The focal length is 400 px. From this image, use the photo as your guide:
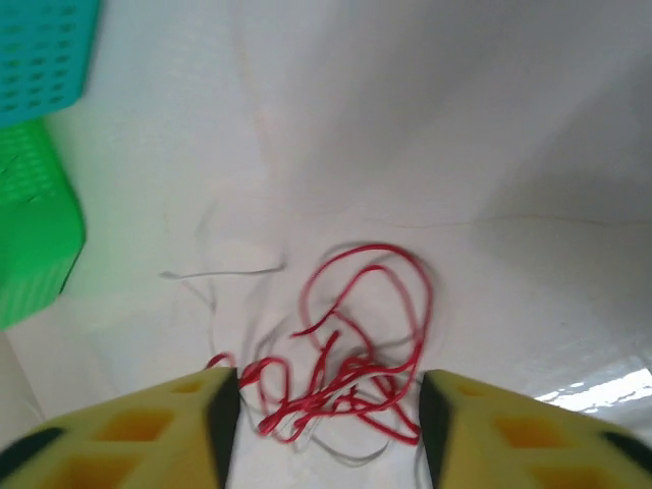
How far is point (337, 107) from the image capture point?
0.142 m

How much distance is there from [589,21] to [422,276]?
8.3 cm

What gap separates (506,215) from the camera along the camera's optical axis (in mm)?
115

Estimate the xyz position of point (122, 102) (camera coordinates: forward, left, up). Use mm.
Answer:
(239, 121, 85)

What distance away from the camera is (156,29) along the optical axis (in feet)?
0.651

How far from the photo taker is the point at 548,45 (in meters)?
0.098

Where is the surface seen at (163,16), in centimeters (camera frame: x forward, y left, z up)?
(19.2, 7.8, 11.1)

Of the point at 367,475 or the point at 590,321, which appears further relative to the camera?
the point at 367,475

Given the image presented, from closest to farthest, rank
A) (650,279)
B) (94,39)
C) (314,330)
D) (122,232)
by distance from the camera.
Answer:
1. (650,279)
2. (314,330)
3. (94,39)
4. (122,232)

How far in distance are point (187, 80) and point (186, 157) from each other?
0.126ft

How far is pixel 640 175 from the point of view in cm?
9.3

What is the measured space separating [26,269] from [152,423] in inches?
11.77

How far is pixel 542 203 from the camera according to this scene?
10.8 centimetres

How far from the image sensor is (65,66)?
235 millimetres

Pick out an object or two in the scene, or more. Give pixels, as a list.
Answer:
- pale strand (229, 272)
- red cable (377, 250)

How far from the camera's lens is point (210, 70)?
0.181m

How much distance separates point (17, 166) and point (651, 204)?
37.6 cm

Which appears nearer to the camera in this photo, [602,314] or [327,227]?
[602,314]
